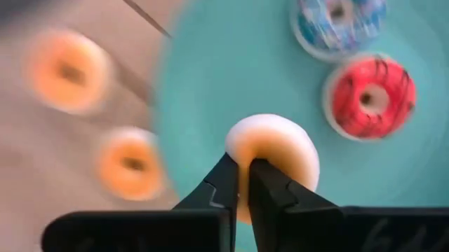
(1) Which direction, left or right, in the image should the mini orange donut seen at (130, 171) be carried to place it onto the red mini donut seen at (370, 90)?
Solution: Right.
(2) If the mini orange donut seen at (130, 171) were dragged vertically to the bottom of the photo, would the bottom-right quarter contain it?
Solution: No.
